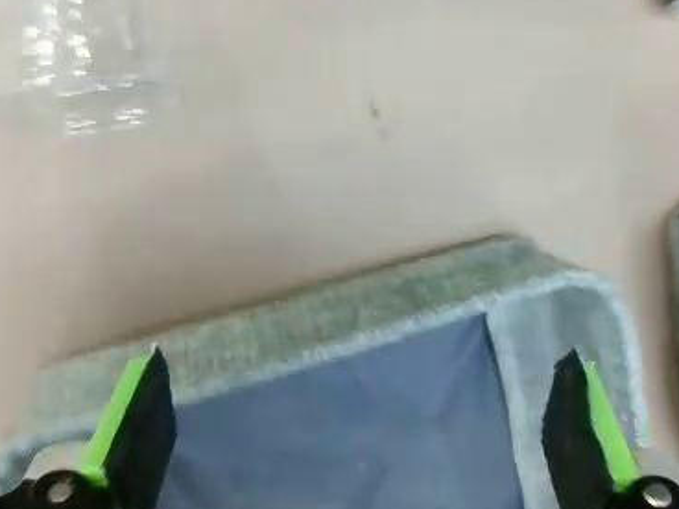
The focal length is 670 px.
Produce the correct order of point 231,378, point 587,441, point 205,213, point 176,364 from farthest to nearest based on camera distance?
1. point 205,213
2. point 176,364
3. point 231,378
4. point 587,441

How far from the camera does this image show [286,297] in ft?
1.114

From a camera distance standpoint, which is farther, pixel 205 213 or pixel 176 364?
pixel 205 213

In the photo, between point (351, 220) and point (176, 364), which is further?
point (351, 220)

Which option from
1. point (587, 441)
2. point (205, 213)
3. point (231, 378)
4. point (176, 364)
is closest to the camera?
point (587, 441)

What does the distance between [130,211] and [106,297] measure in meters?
0.046

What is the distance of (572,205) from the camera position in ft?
1.161

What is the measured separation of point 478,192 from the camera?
34.5 cm

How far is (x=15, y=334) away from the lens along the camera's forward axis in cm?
32.3

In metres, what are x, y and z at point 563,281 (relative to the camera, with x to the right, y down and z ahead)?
(0.095, 0.012, 0.273)

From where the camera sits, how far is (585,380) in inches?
4.83

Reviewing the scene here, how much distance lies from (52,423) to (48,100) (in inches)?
6.31

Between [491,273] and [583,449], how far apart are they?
192mm

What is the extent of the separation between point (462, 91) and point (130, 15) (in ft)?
0.572

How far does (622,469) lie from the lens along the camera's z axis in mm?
101

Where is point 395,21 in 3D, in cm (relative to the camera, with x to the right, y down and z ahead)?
(2.9, -11.9, 32.6)

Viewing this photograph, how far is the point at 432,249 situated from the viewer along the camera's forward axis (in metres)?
0.346

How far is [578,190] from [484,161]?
0.192 feet

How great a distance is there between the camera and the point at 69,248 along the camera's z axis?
32.0 cm

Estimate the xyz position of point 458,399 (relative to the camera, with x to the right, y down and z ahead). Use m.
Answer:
(0.064, 0.079, 0.353)

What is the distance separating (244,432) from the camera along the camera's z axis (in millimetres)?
341

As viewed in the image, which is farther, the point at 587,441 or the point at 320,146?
the point at 320,146

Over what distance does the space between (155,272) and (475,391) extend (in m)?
0.180
